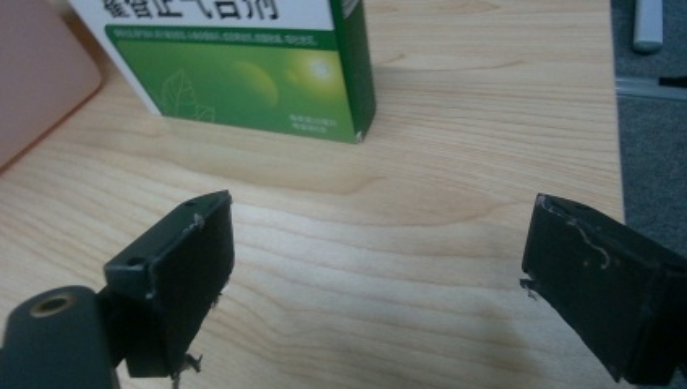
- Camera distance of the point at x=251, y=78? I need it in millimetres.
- ~164 mm
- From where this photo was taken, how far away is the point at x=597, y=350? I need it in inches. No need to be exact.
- ~3 in
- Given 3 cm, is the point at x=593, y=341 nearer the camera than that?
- No
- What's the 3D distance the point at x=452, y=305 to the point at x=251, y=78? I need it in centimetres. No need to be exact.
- ~13 cm
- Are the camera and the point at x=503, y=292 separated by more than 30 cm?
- No
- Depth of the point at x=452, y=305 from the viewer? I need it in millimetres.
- ~118 mm
